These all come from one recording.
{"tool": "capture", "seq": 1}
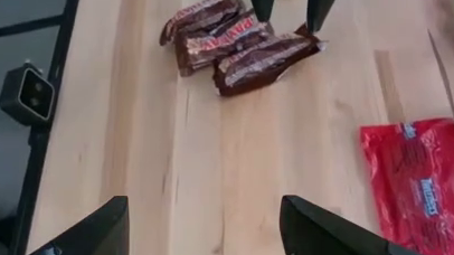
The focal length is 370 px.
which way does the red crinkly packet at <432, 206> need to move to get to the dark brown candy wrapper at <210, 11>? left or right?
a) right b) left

b

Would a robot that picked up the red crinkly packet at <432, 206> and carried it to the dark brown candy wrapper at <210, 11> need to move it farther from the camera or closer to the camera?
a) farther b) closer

a

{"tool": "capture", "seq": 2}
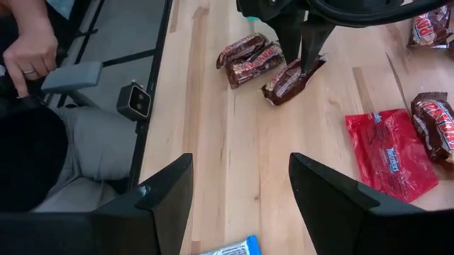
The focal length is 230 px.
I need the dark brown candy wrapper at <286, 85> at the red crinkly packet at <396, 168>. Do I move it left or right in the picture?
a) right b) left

a

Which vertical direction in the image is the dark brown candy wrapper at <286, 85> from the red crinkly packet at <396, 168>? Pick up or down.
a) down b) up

b

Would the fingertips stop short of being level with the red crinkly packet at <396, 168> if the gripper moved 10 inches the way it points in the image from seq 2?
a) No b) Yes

a

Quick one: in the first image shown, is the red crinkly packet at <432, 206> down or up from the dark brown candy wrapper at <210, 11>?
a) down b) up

a

